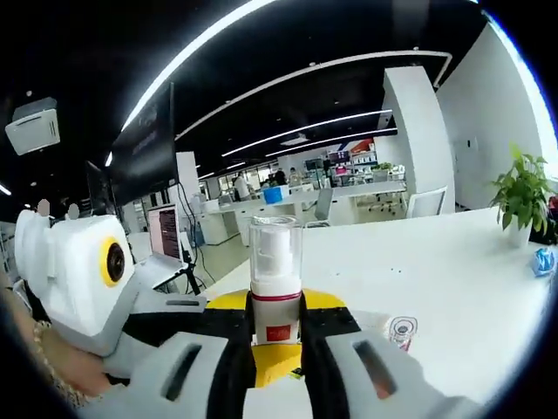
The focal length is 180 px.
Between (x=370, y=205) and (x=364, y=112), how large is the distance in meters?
2.388

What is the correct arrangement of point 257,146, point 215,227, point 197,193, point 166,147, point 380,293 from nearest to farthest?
1. point 380,293
2. point 166,147
3. point 215,227
4. point 197,193
5. point 257,146

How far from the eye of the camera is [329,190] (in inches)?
85.40

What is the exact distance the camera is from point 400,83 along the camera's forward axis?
167.8cm

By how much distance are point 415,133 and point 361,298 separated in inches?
98.66

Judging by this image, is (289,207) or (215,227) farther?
(215,227)

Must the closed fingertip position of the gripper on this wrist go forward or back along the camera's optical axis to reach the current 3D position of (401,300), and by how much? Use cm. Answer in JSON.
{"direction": "forward", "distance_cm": 23.7}

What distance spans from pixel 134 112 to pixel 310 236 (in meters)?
2.562

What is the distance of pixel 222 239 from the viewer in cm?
386.8

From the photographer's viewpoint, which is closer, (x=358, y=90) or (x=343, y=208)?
(x=343, y=208)

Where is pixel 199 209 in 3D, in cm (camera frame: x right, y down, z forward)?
(-173.7, 1.0, 384.5)

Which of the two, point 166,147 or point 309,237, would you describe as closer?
point 166,147

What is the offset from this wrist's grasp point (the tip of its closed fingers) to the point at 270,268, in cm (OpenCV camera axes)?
(-1.5, -2.4, -3.4)

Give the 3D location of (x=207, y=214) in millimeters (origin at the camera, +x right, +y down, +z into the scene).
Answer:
(-1426, 100, 3605)

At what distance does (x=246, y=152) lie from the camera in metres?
5.255

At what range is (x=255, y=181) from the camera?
17.424 ft

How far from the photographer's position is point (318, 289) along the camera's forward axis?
0.548 meters

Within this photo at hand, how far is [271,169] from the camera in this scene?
5.341 meters

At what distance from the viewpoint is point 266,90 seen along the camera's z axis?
263.7 centimetres

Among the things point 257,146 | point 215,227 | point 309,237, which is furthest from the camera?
point 257,146

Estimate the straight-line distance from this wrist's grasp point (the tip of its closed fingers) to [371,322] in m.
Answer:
0.150

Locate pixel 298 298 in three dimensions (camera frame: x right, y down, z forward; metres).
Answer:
(0.012, 0.052, 0.097)

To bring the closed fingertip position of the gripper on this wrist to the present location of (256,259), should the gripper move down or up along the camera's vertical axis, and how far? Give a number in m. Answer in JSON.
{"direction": "up", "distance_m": 0.028}

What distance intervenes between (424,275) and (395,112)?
2.755m

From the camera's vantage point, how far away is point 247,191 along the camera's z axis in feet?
15.001

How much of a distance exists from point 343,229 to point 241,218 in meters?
2.384

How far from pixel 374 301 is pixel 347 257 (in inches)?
11.89
